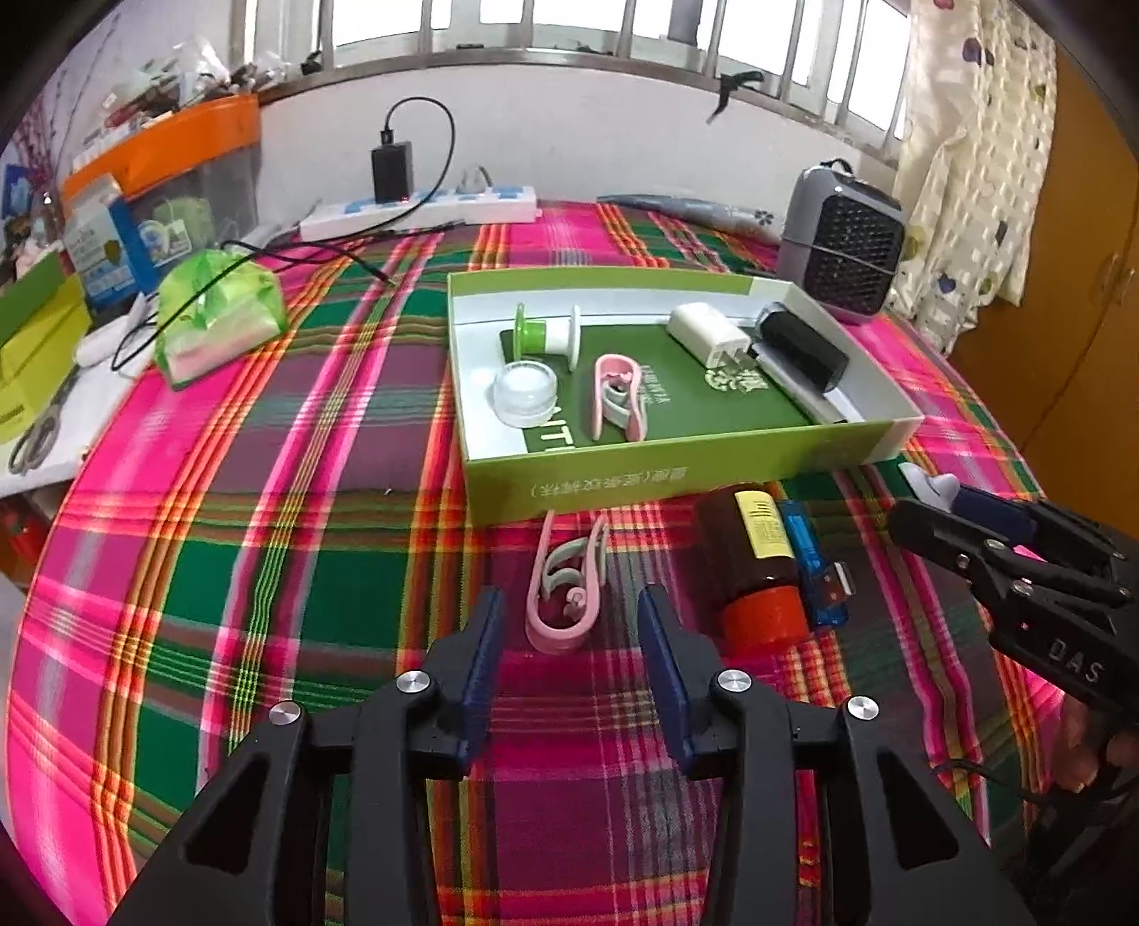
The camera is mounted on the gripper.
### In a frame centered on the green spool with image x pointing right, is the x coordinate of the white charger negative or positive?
positive

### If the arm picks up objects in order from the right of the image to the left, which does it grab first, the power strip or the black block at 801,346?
the black block

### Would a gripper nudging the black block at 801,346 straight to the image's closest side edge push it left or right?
right

